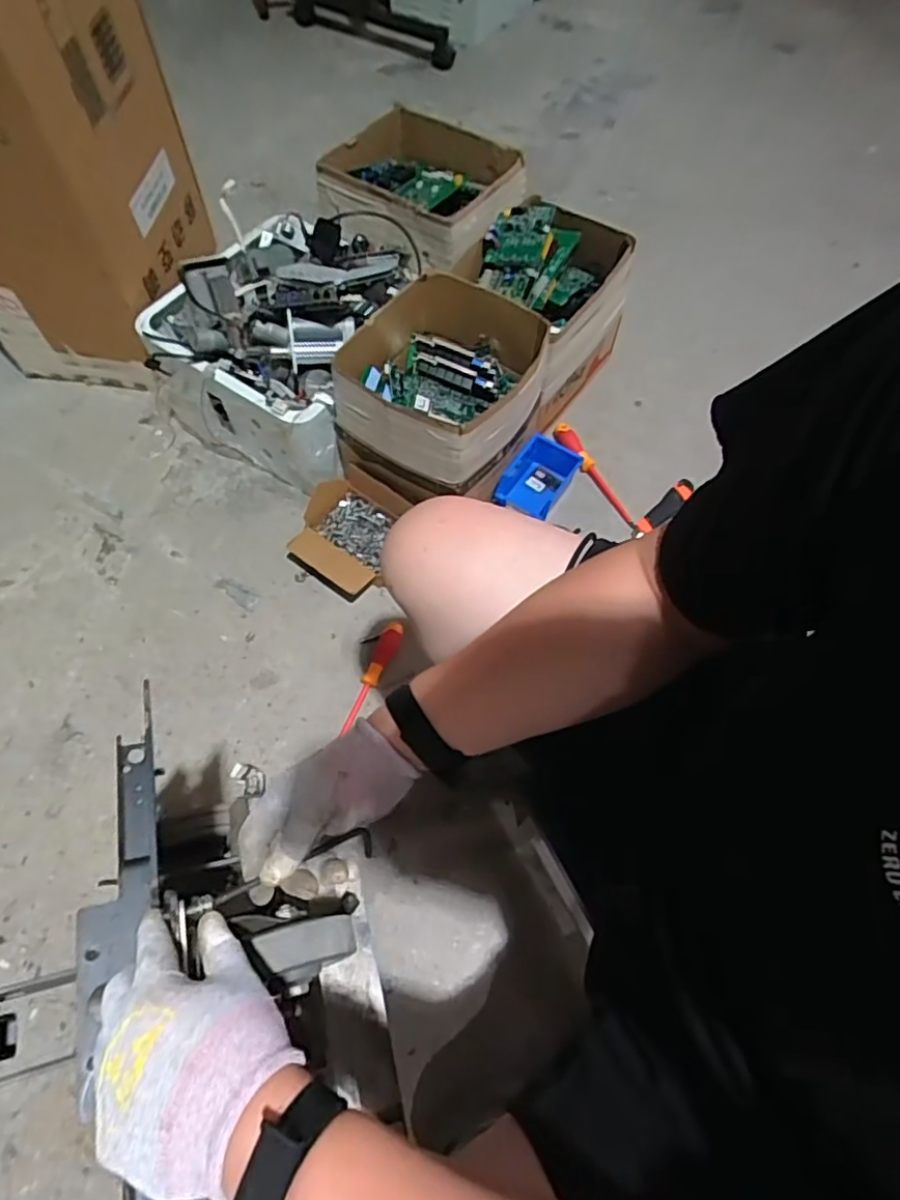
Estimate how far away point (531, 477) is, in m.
1.111
